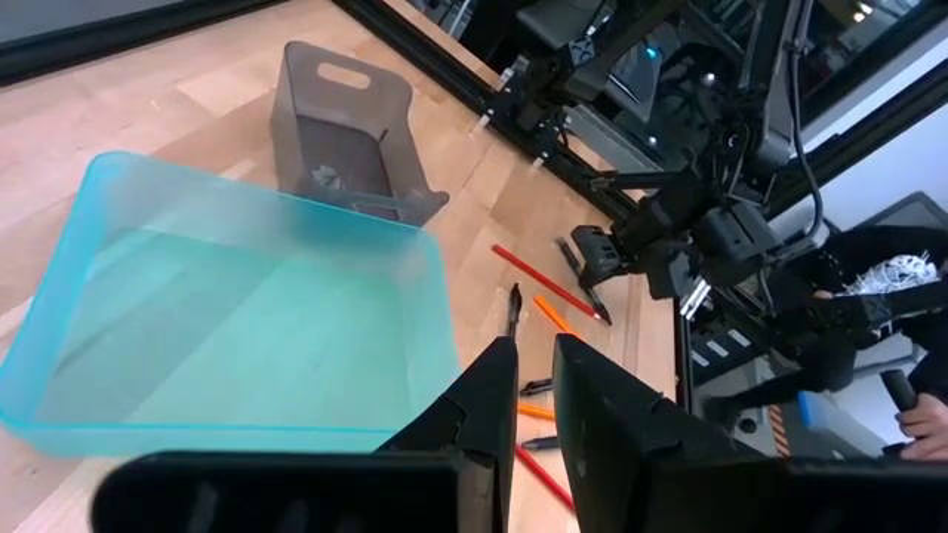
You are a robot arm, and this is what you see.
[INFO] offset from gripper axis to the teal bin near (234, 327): 19 centimeters to the left, 11 centimeters down.
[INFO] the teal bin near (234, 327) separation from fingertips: 32 centimeters.
